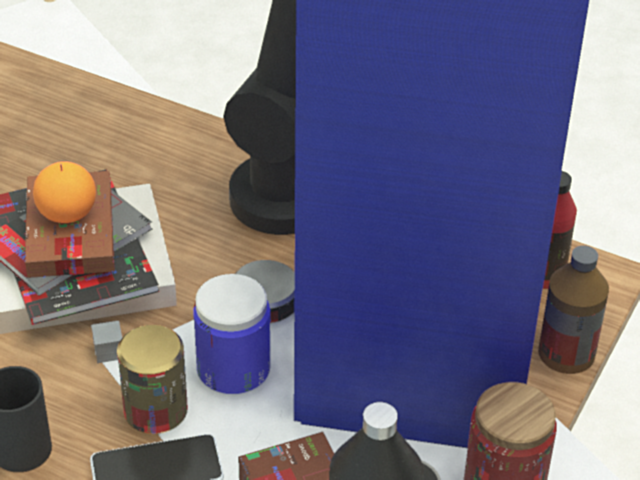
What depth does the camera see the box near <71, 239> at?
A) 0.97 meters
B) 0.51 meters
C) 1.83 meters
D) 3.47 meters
C)
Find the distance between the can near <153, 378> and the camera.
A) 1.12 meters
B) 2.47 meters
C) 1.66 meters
C)
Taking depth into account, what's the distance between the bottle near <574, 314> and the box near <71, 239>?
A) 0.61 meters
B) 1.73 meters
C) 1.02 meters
A)
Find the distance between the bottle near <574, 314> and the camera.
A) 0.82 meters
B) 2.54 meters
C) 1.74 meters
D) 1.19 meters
C)
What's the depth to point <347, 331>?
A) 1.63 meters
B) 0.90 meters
A)
